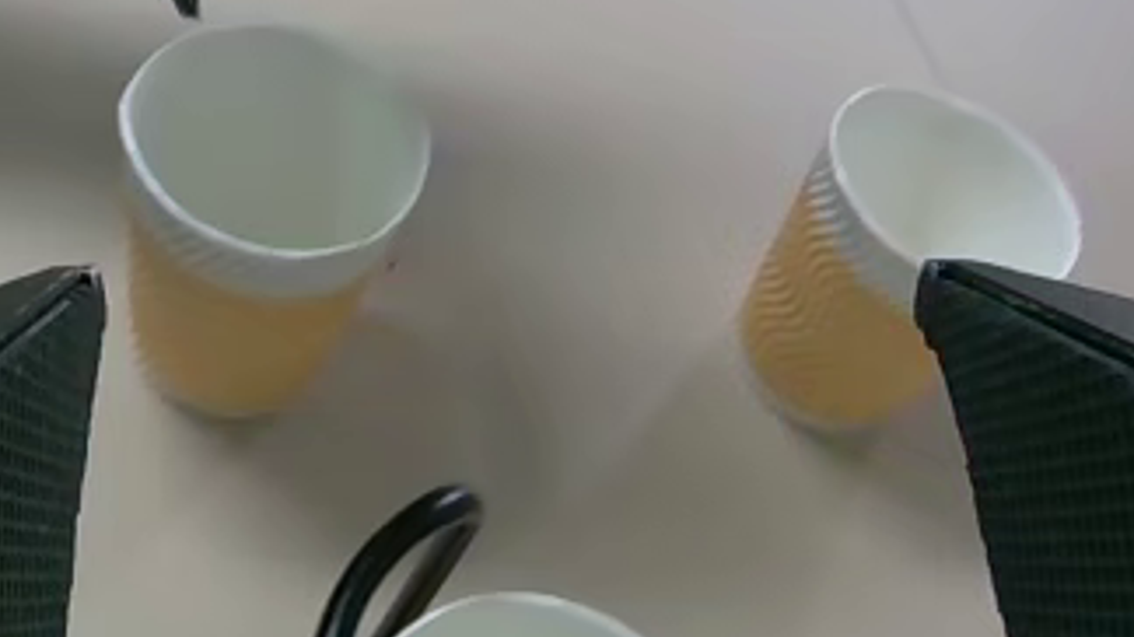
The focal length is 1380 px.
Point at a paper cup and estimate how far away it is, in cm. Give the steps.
Pixel: (281, 162)
Edge pixels: (274, 29), (274, 411)
Size in the image = 411 - 29 = 382 px
Real size ≈ 10.1 cm
Depth = focal length · real size / size in the image = 1380 · 10.1 / 382 = 36.5 cm
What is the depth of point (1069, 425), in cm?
8.4
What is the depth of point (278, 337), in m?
0.336
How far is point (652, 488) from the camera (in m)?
0.389
